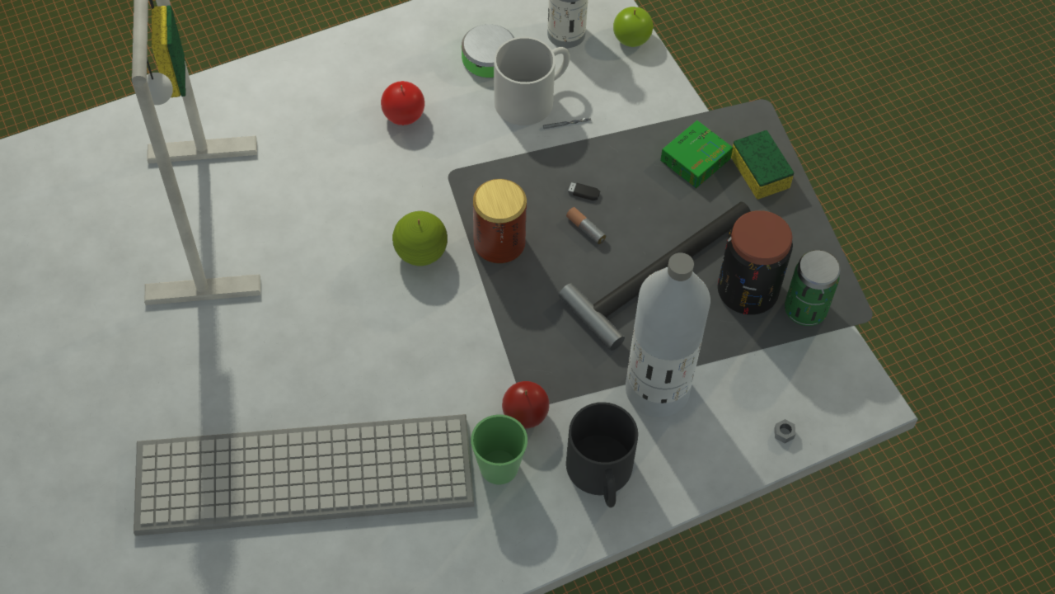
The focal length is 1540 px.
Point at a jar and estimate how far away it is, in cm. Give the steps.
Pixel: (755, 262)
Edge pixels: (725, 253), (785, 271)
Span in pixels = √((785 − 725)² + (271 − 253)²) = 63 px
Real span ≈ 8.5 cm
Distance = focal length × real span ÷ span in pixels = 1540 × 8.5 ÷ 63 = 207.8 cm
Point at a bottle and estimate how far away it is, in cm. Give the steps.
Pixel: (667, 338)
Edge pixels: (634, 327), (701, 341)
Span in pixels = √((701 − 634)² + (341 − 327)²) = 68 px
Real span ≈ 8.5 cm
Distance = focal length × real span ÷ span in pixels = 1540 × 8.5 ÷ 68 = 192.5 cm
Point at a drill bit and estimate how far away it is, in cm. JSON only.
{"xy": [565, 123], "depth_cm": 232.2}
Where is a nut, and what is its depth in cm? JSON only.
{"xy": [782, 436], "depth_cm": 204.1}
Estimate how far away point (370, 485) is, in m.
1.99
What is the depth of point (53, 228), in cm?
221.0
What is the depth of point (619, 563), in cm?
287.6
